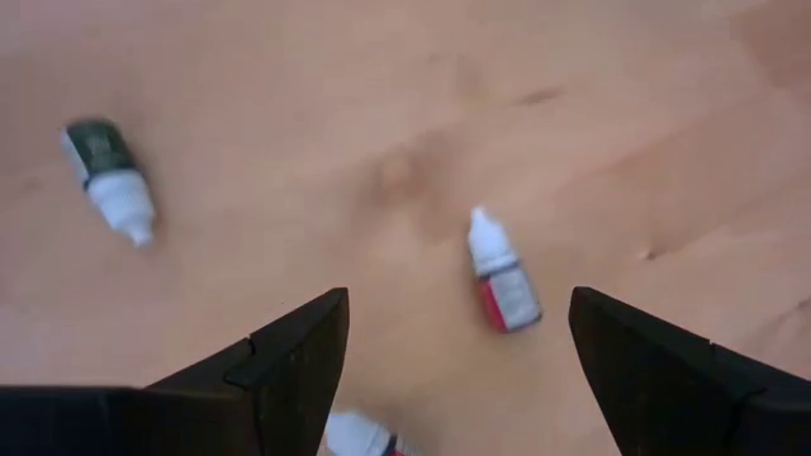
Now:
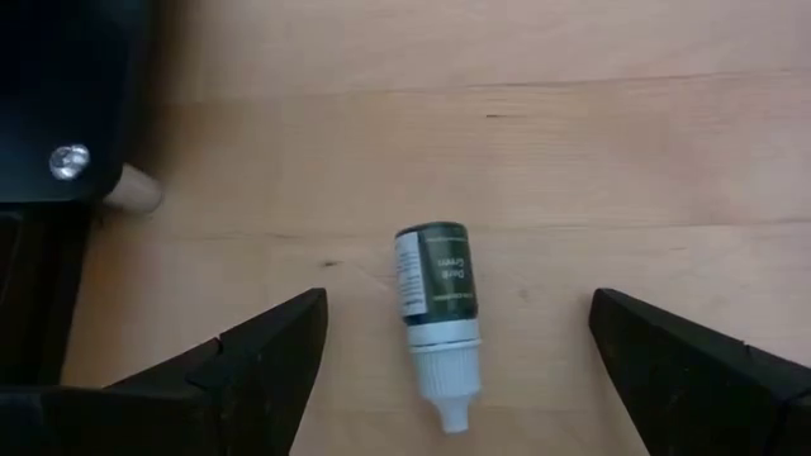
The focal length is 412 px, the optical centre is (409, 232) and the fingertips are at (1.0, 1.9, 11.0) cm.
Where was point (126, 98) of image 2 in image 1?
out of view
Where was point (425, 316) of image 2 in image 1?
[89, 180]
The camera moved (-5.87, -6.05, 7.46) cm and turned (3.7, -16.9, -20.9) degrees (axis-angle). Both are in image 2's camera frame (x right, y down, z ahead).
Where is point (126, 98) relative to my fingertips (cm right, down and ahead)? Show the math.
Same point in image 1: out of view, so can't triangulate
Depth ≈ 10.8 cm
Right of the camera = (x − centre x) × depth / focal length = (126 − 409) × 10.8 / 412 = -7.4 cm
Down from the camera = (y − centre y) × depth / focal length = (98 − 232) × 10.8 / 412 = -3.5 cm
From the fingertips = (right, down, depth) − fingertips = (-7.4, -3.5, 10.8) − (1.0, 1.9, 11.0) = (-8.4, -5.4, -0.2) cm
Between the fingers? no
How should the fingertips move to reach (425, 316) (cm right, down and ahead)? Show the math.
Same point in image 1: (89, 180)
Lens distortion: small
Corrected for the turn = (89, 180) rotated by (-3.7, 16.9, 20.9) degrees = (279, 139)
Shift in y = 139 − 316 = -177 px
Pixels from centre = 139 − 232 = -93 px
Depth = (focal length × move down − pixels from centre × move ahead) / shift = (412 × (-6.05) − (-93) × 7.46) / (-177) = (-2492.6 − (-693.78)) / (-177) = -1798.82 / (-177) = 10.2 cm
Right of the camera = (x − centre x) × depth / focal length = (425 − 409) × 10.2 / 412 = 0.4 cm
Down from the camera = (y − centre y) × depth / focal length = (316 − 232) × 10.2 / 412 = 2.1 cm
From the fingertips = (right, down, depth) − fingertips = (0.4, 2.1, 10.2) − (1.0, 1.9, 11.0) = (-0.6, 0.2, -0.8) cm
Between the fingers? yes
